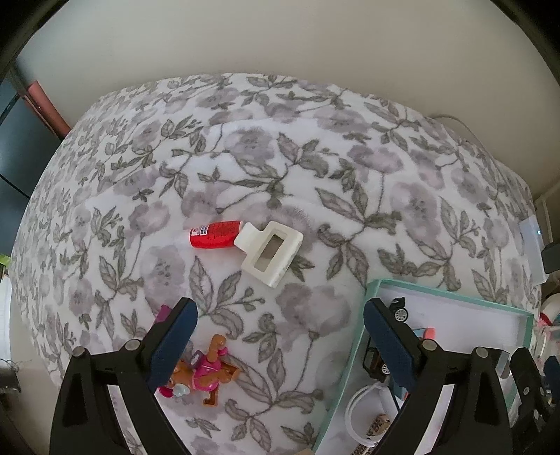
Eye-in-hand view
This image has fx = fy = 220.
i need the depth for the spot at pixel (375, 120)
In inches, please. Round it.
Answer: Approximately 10 in.
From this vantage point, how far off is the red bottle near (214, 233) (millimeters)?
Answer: Approximately 194 mm.
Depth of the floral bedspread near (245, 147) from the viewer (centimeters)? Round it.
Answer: Approximately 25 cm.
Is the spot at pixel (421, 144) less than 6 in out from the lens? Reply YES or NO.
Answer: NO.
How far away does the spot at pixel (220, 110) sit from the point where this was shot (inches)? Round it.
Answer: Approximately 11 in.
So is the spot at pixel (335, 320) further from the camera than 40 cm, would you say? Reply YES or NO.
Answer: NO.
